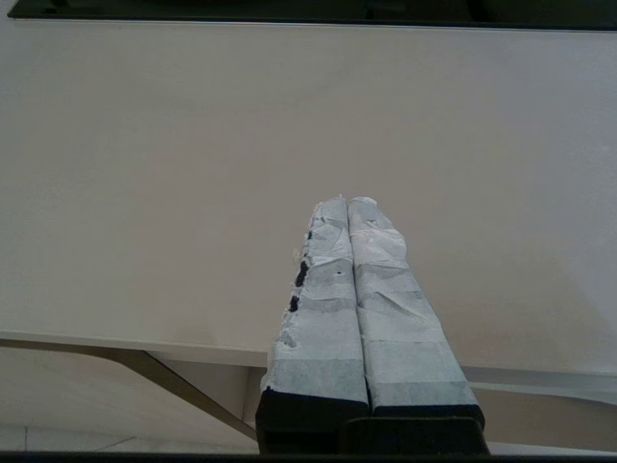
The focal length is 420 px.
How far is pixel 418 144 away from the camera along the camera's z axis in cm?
28.9

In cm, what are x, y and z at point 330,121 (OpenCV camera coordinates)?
(1.6, -8.0, 30.3)

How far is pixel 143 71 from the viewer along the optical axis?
1.105ft

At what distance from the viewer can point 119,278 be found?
246 mm

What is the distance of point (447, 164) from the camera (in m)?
0.28

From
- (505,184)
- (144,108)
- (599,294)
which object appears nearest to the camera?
(599,294)

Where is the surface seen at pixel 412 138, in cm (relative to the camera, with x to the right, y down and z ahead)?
(7.3, -6.5, 29.1)

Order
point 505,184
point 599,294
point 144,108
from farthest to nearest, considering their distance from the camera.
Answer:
point 144,108, point 505,184, point 599,294

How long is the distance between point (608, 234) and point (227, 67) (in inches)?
11.58

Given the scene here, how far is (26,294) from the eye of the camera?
0.24 metres

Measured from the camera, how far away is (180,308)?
23.5cm

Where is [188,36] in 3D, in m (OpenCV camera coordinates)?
(-0.103, -0.167, 0.357)

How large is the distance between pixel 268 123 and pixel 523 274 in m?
0.20

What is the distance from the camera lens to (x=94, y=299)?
9.43 inches

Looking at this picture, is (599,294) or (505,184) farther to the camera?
(505,184)

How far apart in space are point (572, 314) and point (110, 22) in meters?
0.42

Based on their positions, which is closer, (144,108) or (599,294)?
(599,294)

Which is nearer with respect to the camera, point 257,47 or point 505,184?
point 505,184

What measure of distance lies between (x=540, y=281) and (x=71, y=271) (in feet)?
0.90

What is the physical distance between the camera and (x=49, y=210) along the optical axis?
0.895 feet

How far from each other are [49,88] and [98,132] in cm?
7.1

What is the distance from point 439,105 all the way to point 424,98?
0.041 ft

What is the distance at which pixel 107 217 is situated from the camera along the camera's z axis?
26.8 cm
